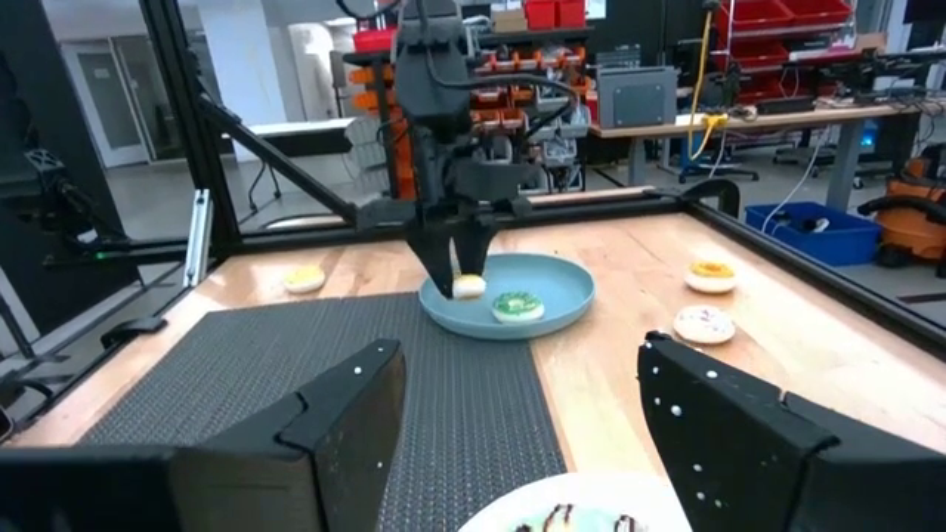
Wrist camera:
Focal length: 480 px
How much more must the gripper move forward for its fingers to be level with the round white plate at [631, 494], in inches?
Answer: ~3.8 in
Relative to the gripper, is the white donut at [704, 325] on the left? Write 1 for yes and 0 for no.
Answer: 0
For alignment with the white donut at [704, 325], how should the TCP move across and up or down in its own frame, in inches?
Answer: Right by 7.2 in, down by 5.3 in
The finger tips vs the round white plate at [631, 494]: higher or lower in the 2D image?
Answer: Higher
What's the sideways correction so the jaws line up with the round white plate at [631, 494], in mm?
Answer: Right by 70 mm
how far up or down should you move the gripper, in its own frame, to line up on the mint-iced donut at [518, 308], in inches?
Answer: Down by 5.6 in
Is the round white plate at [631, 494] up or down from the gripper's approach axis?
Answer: Down
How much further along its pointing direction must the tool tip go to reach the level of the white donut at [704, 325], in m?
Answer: ~0.272 m
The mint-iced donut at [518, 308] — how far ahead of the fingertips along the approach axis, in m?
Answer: ~0.329 m
